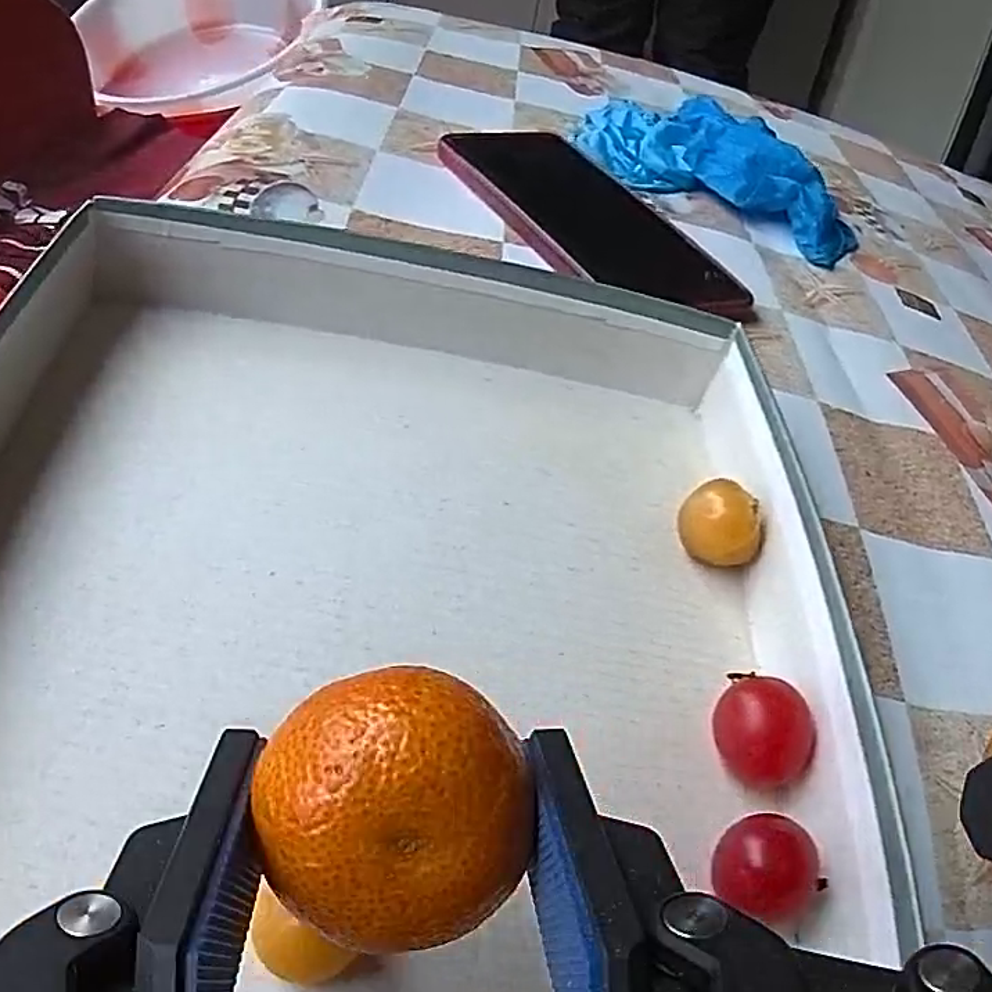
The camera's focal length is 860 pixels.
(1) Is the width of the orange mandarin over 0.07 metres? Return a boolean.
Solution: False
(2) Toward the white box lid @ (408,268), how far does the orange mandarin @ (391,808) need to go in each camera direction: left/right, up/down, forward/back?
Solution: 0.004 metres to the right, 0.112 metres up, 0.157 metres forward
